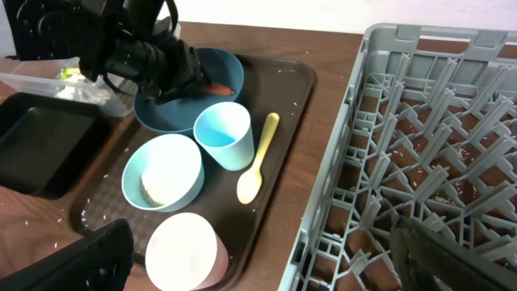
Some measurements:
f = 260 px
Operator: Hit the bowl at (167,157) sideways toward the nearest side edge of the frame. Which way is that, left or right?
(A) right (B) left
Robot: (B)
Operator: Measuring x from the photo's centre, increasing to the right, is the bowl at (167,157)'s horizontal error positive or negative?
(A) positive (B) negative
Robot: (B)
